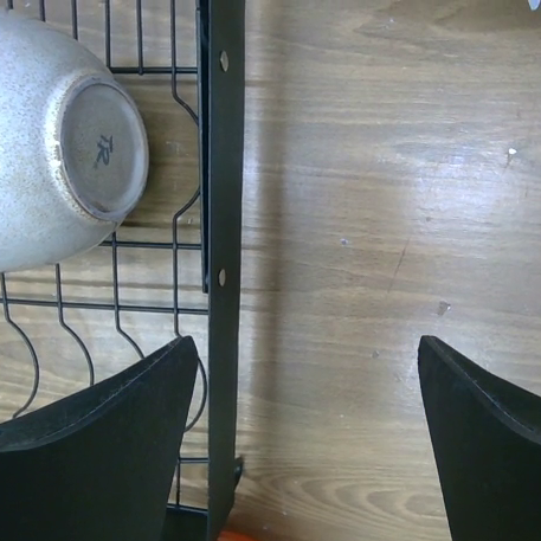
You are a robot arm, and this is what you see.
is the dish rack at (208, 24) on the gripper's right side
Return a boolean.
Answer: false
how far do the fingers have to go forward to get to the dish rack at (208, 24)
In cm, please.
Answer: 11.7
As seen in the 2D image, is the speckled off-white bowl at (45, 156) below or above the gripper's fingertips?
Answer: above
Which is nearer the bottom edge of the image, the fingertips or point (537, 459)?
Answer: point (537, 459)
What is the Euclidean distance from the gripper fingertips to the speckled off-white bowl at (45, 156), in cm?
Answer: 11.8
